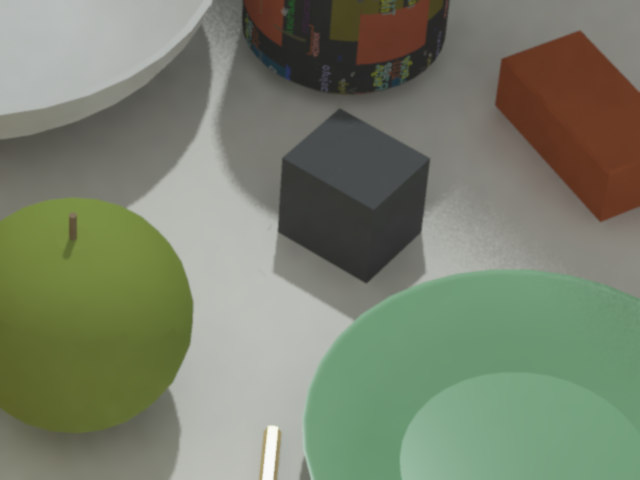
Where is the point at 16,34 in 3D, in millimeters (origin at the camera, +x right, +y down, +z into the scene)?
(-115, -78, 1000)

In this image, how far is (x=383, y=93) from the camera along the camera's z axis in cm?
99.4

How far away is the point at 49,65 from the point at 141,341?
0.192 metres

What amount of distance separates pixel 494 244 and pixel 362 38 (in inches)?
3.61

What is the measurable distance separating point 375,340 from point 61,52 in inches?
7.53

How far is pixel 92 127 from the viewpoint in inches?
38.27

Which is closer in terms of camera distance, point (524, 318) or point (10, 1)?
point (524, 318)

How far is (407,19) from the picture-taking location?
96.6cm

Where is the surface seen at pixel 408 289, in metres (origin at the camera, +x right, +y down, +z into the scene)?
(0.030, 0.017, 0.896)

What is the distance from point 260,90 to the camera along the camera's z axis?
0.991 m

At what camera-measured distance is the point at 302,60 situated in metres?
0.977

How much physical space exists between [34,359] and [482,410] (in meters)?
0.156

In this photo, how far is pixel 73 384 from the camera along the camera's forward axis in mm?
826

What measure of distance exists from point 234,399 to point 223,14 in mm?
196

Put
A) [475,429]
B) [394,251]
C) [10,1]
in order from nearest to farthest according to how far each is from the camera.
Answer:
[475,429] < [394,251] < [10,1]

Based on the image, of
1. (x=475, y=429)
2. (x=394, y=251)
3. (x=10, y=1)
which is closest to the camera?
(x=475, y=429)

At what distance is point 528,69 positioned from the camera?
0.969m

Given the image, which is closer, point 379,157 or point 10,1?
point 379,157

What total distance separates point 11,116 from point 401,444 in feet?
0.581

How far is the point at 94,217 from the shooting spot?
841mm

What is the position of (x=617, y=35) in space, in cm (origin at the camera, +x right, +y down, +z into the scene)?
(11.5, -7.9, 102.5)

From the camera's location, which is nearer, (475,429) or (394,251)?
(475,429)

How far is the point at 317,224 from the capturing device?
0.922 meters
